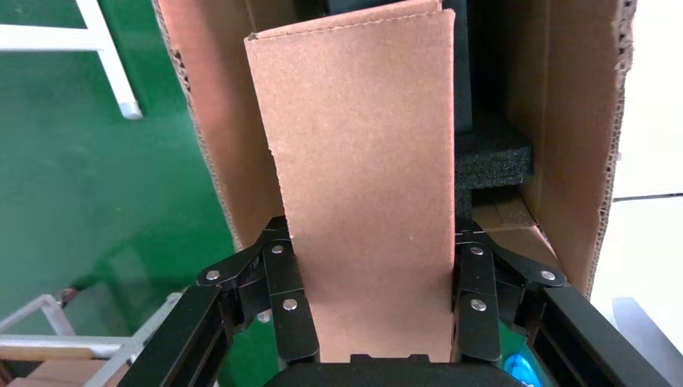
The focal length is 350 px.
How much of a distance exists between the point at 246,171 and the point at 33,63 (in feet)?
4.832

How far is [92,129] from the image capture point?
132.8 cm

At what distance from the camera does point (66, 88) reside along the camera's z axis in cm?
127.1

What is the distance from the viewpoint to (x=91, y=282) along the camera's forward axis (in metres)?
1.767

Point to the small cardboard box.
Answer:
[362,144]

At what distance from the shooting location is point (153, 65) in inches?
45.23

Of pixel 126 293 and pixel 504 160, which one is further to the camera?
pixel 126 293

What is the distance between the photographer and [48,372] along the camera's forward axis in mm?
1102

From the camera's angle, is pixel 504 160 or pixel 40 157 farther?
pixel 40 157

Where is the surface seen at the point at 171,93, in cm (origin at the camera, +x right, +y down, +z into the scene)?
(-58.1, -35.4, 118.8)

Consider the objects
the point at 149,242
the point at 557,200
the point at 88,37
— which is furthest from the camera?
the point at 149,242

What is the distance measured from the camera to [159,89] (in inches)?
46.75

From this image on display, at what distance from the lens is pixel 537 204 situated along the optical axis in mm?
358

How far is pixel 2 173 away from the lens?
1530 mm

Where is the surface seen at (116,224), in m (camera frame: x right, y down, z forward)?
(-1.003, 0.119, 1.544)

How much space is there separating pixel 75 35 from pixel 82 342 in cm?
99.5

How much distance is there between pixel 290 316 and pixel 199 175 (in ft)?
4.451

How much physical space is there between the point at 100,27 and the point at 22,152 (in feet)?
2.461
